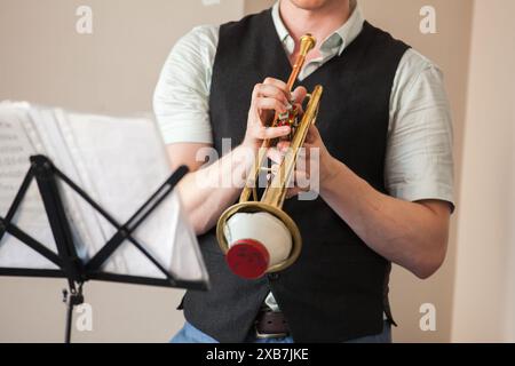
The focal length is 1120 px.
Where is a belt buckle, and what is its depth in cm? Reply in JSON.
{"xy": [269, 335], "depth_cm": 184.7}
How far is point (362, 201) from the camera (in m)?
1.83
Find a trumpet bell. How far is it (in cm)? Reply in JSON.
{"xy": [258, 239], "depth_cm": 149.7}
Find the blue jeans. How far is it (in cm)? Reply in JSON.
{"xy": [251, 339], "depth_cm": 185.2}
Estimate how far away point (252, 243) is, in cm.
147.7
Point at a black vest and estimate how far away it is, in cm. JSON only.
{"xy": [330, 244], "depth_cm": 189.6}
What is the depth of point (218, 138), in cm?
194.4
